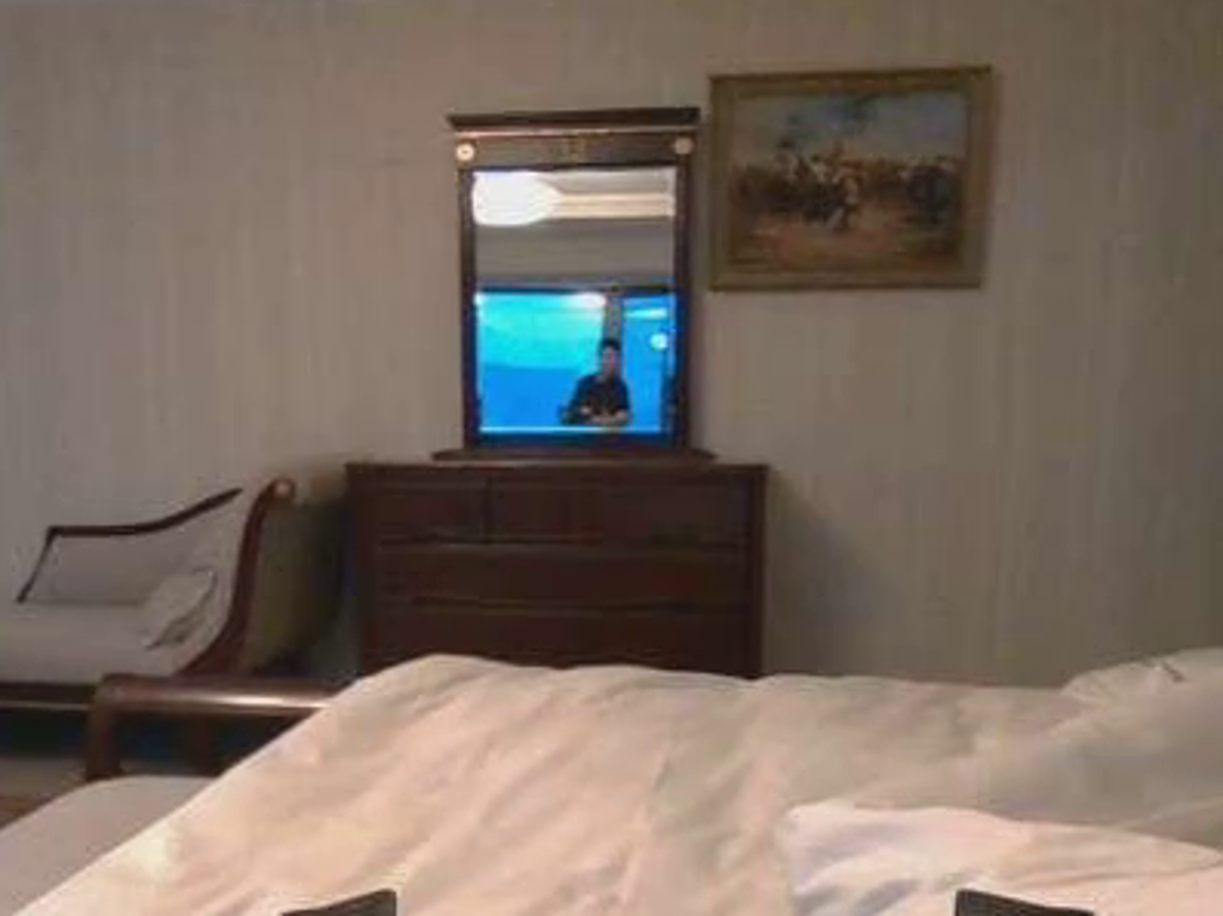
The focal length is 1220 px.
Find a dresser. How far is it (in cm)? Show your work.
Pixel: (551, 560)
Edge pixels: (350, 561), (759, 567)
Apparent size = sqrt((759 - 350)^2 + (567 - 561)^2) = 409 px
True size: about 111.3 cm
Depth = focal length * true size / apparent size = 1220 * 111.3 / 409 = 332.0 cm
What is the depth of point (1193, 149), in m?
3.38
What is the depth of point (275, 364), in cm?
375.1
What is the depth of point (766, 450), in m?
3.64
